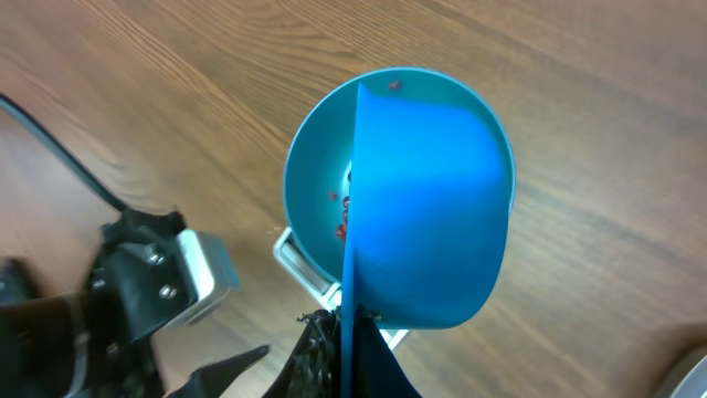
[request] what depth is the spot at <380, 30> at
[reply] 15.4 inches
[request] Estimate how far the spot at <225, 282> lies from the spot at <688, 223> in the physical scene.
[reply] 13.6 inches
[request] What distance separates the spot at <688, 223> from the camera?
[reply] 11.0 inches
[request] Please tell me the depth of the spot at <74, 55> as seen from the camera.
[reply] 21.4 inches
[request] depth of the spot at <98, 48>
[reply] 20.8 inches
